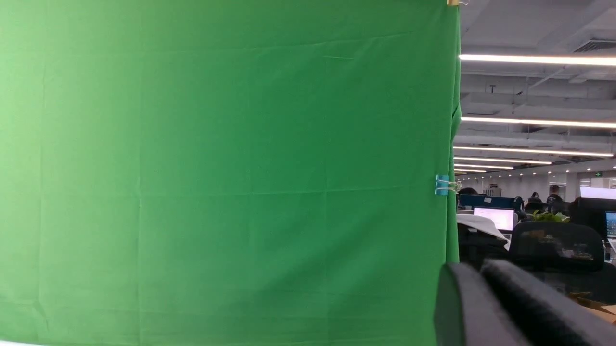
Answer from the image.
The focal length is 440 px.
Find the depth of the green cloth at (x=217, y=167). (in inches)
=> 27.5 in.
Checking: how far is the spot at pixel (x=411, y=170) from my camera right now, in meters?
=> 0.688 m.
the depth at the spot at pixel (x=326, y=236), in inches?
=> 27.6 in.
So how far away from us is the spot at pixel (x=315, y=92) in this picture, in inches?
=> 27.0 in.
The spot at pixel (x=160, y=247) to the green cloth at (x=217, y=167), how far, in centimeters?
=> 16.0 cm.
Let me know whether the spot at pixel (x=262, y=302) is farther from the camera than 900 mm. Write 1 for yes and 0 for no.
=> 0
